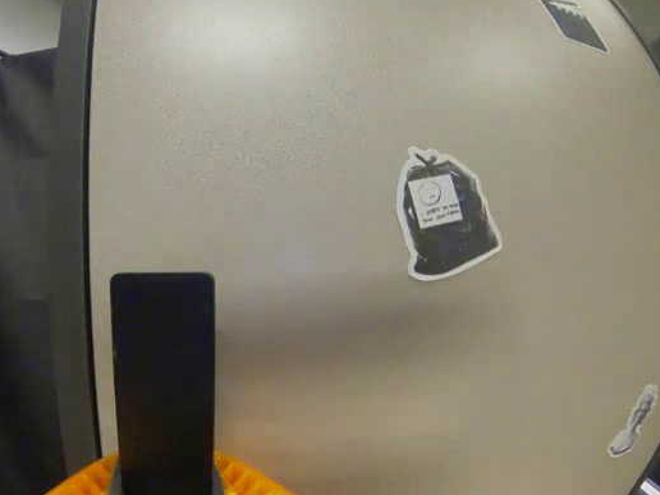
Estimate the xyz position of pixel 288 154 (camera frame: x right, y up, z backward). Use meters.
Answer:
(-0.014, 0.038, -0.147)

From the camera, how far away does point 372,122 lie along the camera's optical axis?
15.3 cm

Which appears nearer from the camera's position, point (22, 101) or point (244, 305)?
point (244, 305)

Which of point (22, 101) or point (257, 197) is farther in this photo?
point (22, 101)

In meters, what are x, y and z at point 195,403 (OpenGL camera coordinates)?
(-0.035, -0.050, -0.103)

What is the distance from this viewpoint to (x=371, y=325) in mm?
148

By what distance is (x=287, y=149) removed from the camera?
0.147m

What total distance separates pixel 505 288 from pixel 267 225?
3.91 inches

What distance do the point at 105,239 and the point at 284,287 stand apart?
70 millimetres

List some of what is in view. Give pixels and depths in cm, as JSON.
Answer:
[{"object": "door", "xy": [367, 122], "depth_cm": 15.3}]

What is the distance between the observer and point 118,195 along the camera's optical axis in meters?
0.137

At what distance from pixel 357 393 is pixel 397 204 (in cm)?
7.9

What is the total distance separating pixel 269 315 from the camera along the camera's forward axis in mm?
142

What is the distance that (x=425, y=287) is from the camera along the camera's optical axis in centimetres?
15.2

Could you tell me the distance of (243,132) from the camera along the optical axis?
0.146 m

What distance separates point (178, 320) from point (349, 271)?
0.218ft

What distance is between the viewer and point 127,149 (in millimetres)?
139

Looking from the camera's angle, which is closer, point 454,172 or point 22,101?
point 454,172
